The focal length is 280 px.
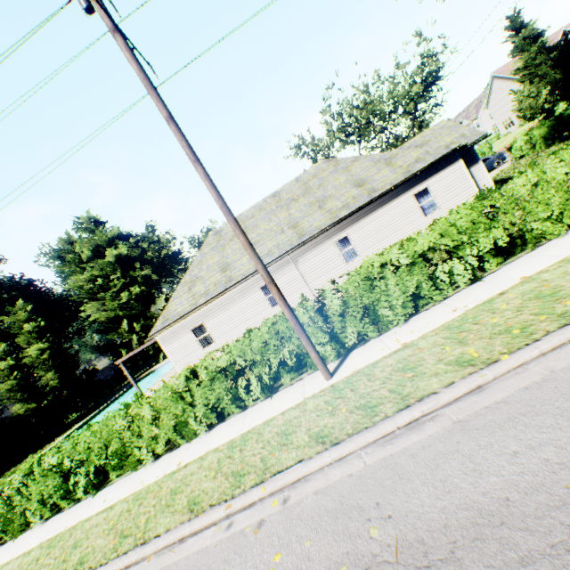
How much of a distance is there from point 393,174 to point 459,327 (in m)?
12.9

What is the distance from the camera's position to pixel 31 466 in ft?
29.4

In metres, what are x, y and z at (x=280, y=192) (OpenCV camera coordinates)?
(-0.29, -6.66, 20.58)

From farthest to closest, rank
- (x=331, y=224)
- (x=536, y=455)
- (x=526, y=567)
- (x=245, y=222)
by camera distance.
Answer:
1. (x=245, y=222)
2. (x=331, y=224)
3. (x=536, y=455)
4. (x=526, y=567)

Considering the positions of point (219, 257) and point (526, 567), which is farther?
point (219, 257)

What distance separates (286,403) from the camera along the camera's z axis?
6840mm

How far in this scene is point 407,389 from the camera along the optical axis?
15.6 feet

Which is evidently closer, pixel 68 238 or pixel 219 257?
pixel 219 257

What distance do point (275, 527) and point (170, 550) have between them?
212 centimetres

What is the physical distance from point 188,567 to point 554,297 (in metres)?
7.12

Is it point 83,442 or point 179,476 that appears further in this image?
point 83,442

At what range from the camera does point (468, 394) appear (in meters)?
4.11

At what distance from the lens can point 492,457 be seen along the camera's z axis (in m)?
3.12

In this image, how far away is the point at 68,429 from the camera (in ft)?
93.5

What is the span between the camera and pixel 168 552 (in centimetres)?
459

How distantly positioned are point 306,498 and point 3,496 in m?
10.6

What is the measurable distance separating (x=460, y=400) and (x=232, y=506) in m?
3.89

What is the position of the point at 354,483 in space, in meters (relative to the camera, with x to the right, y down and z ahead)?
(0.93, 2.65, 3.81)

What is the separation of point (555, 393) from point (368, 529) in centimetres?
270

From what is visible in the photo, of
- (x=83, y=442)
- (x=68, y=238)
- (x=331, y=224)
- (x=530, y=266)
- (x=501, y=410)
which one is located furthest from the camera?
(x=68, y=238)

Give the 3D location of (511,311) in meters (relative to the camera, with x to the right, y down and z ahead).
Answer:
(4.09, 0.47, 5.14)

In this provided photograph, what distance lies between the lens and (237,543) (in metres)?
3.98

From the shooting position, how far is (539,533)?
2.35 meters
